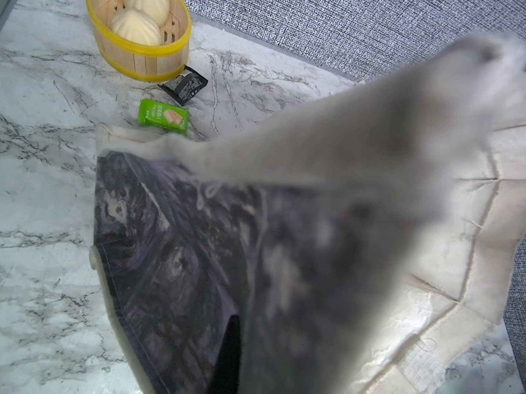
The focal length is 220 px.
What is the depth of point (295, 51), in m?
0.572
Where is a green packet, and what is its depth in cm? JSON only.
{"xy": [158, 114], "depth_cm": 37.2}
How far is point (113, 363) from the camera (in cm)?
27.5
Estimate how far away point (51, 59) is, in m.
0.355
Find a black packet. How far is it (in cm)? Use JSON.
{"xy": [188, 82], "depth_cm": 40.5}
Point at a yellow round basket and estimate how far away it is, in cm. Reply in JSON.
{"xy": [151, 63], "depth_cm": 36.8}
